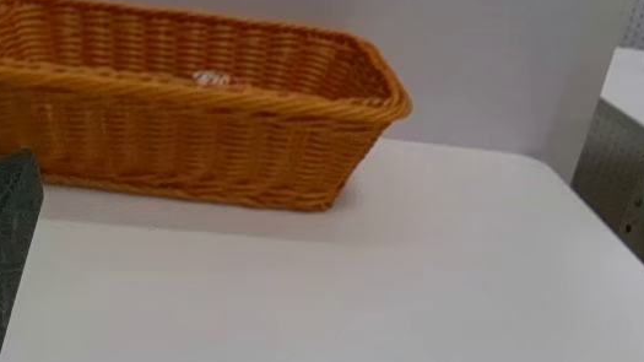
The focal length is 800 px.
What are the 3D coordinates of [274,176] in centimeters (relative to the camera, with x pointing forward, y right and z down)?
(50.2, -3.1, -0.3)

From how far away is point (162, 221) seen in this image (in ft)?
1.572

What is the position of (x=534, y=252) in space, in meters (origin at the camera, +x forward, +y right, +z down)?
(0.528, 0.137, 0.047)

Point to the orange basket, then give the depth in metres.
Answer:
[168, 118], 0.463 metres

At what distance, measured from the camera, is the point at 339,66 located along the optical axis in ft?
2.037

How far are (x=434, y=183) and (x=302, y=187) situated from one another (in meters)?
0.141

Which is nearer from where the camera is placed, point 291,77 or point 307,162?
point 307,162

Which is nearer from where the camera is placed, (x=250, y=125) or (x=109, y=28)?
(x=250, y=125)

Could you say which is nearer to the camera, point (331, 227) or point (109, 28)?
point (331, 227)

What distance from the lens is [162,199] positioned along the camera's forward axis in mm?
504

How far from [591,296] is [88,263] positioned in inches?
11.55

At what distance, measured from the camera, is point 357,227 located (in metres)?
0.514

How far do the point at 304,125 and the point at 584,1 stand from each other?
12.20 inches

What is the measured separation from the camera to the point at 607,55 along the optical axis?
0.695 m

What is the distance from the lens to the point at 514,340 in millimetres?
422

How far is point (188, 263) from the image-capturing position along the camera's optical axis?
1.435 ft

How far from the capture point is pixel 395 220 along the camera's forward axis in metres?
0.537

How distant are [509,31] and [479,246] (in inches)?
8.78
